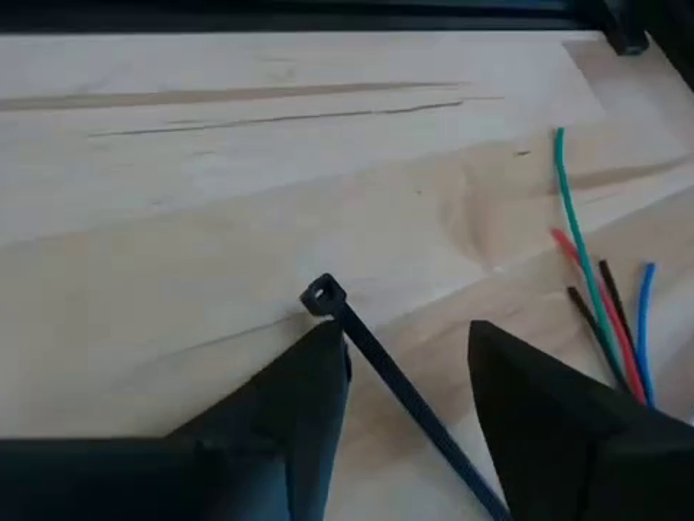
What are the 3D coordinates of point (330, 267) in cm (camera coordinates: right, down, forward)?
(-0.4, 0.2, 10.9)

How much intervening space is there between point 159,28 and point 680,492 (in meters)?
0.136

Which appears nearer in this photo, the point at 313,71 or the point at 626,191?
the point at 313,71

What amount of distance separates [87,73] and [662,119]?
23.2cm

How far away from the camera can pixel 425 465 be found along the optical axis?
0.099 meters

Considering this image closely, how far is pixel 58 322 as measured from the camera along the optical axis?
84 mm

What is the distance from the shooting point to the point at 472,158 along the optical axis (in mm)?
145

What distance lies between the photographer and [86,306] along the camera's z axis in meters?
0.087

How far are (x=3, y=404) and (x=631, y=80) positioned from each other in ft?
0.848

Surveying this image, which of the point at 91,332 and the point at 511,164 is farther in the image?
the point at 511,164

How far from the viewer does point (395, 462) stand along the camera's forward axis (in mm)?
97

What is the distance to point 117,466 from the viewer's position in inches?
1.34

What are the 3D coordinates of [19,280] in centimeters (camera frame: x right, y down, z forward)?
(-5.8, 0.3, 8.4)

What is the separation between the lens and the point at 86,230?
92mm

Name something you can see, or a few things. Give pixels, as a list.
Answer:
- black zip tie (380,363)

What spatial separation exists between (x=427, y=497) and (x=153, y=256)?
0.074 metres

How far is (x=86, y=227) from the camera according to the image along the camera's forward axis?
9.2cm

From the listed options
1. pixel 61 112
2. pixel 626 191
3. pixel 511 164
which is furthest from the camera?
pixel 626 191
